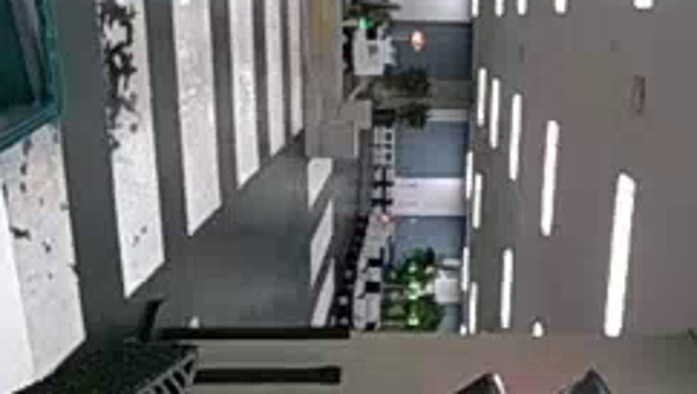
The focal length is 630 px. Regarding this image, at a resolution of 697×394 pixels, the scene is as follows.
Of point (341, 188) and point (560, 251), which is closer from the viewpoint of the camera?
point (560, 251)

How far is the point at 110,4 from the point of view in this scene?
8.217 ft

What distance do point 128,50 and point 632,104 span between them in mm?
3189

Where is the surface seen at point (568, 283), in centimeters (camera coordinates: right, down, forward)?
(208.2, 82.0, 572.2)

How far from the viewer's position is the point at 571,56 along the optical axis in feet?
18.573

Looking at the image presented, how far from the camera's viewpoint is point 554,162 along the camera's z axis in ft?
20.688

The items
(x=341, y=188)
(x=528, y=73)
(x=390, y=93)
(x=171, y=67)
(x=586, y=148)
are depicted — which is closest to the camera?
(x=171, y=67)

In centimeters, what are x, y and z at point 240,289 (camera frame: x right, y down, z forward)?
(-71.2, 62.0, 442.1)

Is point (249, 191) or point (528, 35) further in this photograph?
point (528, 35)

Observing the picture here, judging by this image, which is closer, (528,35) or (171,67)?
(171,67)

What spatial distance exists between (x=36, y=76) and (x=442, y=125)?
12649 mm

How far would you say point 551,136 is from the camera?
6462 millimetres

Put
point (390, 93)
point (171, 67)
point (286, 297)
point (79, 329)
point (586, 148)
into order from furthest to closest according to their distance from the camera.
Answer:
point (390, 93) → point (286, 297) → point (586, 148) → point (171, 67) → point (79, 329)

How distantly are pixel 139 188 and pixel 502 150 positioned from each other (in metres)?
7.710

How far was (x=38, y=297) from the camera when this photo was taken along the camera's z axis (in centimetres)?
212.6

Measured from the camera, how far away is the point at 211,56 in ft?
12.001

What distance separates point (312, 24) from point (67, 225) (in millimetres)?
5014

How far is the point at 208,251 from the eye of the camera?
3735 mm

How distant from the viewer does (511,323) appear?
8457 millimetres

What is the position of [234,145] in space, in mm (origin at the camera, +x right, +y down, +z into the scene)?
(-718, -342, 4173)

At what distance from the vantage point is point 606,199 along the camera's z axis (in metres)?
4.649

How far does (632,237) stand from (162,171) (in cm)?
300.1

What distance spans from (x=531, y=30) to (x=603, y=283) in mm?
4086
